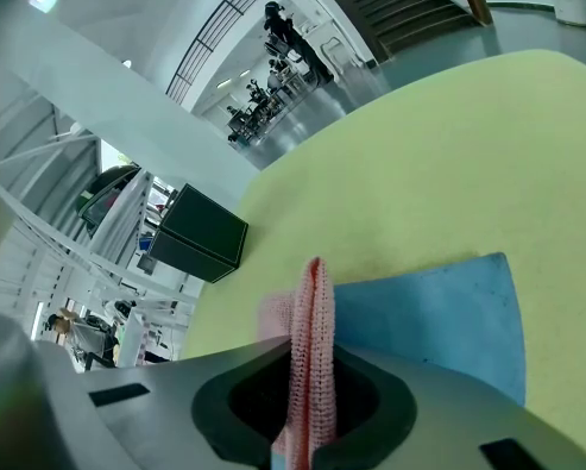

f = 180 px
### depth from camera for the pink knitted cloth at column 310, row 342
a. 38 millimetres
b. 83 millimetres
b. 83 millimetres

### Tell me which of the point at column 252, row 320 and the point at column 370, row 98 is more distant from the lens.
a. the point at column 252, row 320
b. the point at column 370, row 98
b. the point at column 370, row 98

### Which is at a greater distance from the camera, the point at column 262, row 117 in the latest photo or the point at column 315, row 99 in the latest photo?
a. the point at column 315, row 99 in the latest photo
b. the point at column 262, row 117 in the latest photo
b. the point at column 262, row 117 in the latest photo

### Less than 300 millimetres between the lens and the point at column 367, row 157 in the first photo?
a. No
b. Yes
b. Yes

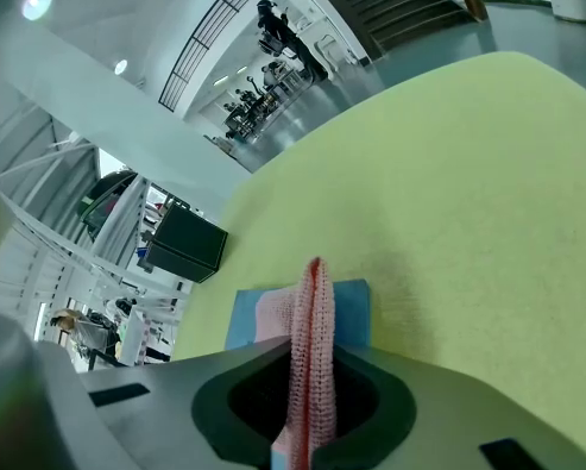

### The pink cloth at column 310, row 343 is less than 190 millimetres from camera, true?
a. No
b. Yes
b. Yes

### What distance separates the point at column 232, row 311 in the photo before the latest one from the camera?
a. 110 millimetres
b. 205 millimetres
b. 205 millimetres

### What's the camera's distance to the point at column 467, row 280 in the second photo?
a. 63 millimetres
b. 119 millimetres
a. 63 millimetres

